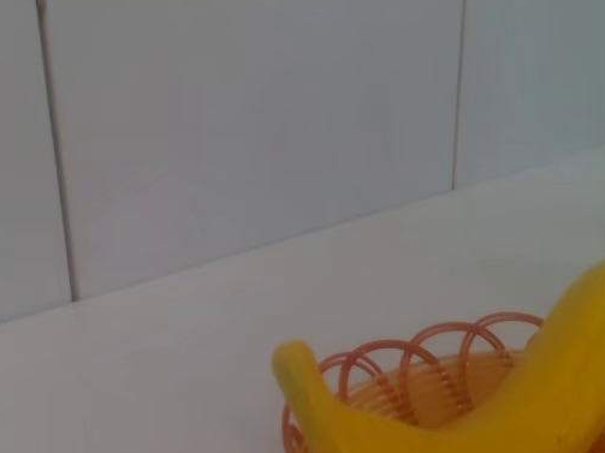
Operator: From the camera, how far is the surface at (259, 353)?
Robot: ~40.9 centimetres
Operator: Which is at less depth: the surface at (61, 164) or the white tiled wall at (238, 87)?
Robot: the surface at (61, 164)
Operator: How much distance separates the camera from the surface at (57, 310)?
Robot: ~46.6 centimetres
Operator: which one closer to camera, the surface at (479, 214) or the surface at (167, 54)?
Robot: the surface at (167, 54)
